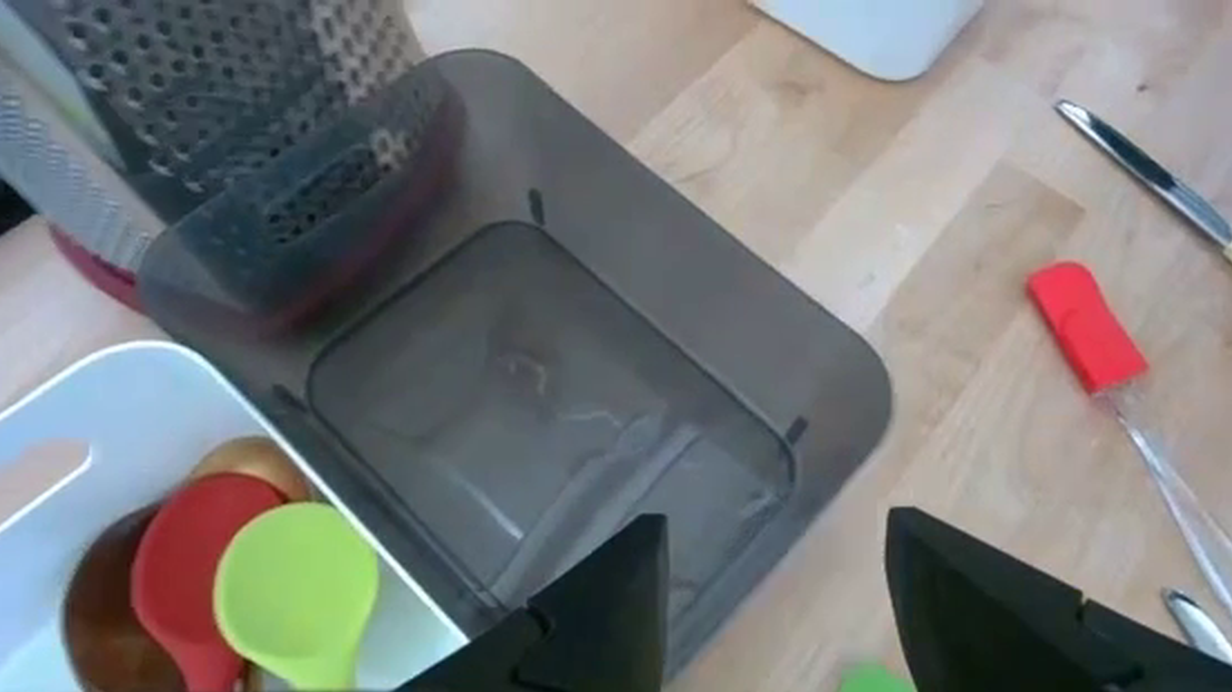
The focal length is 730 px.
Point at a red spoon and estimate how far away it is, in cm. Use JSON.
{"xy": [197, 568], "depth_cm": 21.6}
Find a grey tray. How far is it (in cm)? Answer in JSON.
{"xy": [568, 425], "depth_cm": 27.7}
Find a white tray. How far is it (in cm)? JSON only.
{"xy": [41, 478], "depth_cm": 20.0}
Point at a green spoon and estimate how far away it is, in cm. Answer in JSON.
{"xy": [300, 590], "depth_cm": 19.6}
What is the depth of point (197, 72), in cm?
20.3
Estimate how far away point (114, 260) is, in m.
0.246
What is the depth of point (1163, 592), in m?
0.270
